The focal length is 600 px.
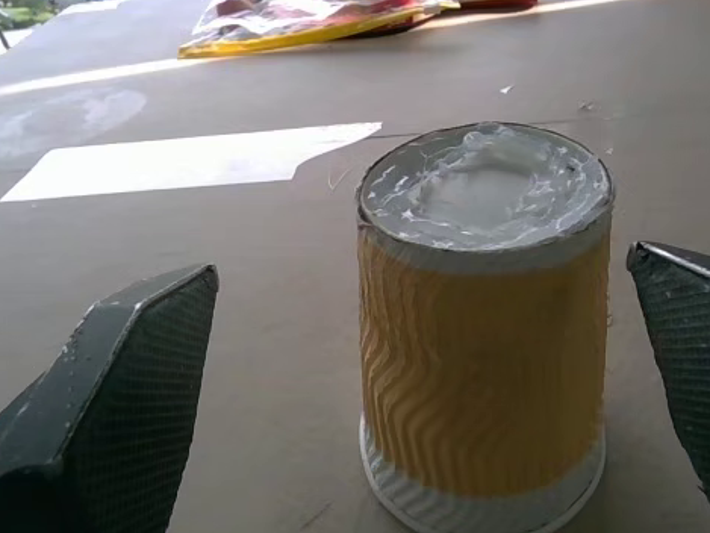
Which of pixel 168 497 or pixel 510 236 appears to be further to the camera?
pixel 510 236

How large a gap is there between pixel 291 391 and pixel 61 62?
47.7 cm

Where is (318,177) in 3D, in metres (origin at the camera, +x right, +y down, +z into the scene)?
(-0.019, -0.048, 0.322)

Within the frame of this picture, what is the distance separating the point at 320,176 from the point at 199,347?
237 mm

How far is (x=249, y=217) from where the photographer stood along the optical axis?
0.982 ft

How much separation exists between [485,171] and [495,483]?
7.4 cm

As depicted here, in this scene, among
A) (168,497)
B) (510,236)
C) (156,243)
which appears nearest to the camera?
(168,497)

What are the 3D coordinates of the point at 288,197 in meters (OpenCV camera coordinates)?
(-0.034, -0.036, 0.310)

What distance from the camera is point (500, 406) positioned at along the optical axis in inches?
5.14

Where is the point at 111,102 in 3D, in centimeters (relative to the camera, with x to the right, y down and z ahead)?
(-18.3, -12.4, 44.6)

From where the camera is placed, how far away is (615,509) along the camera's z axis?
6.05 inches

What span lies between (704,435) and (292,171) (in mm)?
275

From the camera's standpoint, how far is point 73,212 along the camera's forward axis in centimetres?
32.4

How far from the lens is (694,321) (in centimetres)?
8.3

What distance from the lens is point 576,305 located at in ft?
0.405

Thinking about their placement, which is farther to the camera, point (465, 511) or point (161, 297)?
point (465, 511)

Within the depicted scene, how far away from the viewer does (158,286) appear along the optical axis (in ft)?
0.285

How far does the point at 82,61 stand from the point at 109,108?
13.4cm

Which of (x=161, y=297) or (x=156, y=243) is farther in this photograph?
(x=156, y=243)

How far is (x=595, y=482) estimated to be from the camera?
0.522 ft

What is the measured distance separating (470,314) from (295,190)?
208mm

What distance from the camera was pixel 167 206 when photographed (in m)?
0.317

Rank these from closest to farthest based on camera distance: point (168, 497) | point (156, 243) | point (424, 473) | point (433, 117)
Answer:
point (168, 497) < point (424, 473) < point (156, 243) < point (433, 117)
